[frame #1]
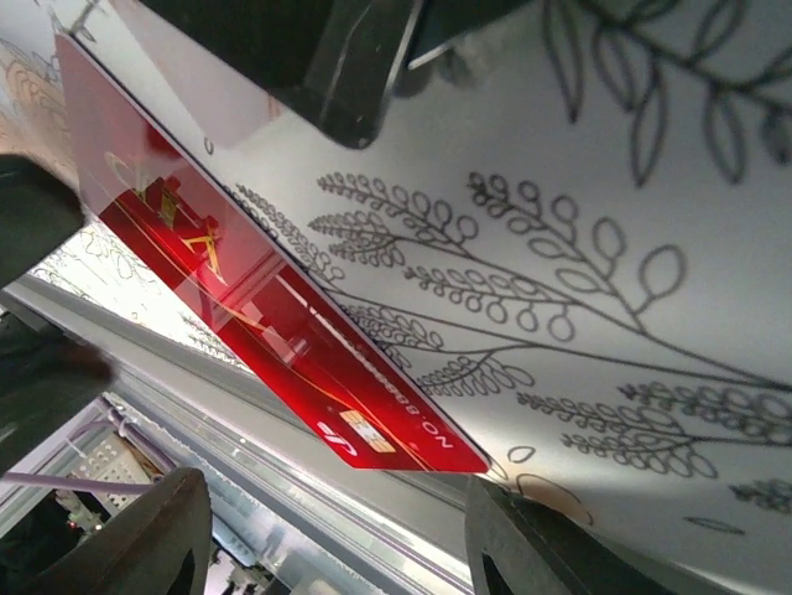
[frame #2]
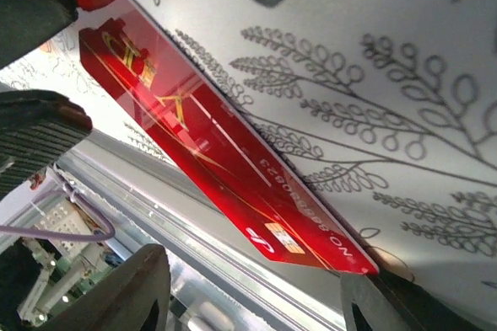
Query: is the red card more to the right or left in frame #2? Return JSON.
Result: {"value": "left"}
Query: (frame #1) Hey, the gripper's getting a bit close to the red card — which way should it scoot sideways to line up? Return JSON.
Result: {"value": "left"}
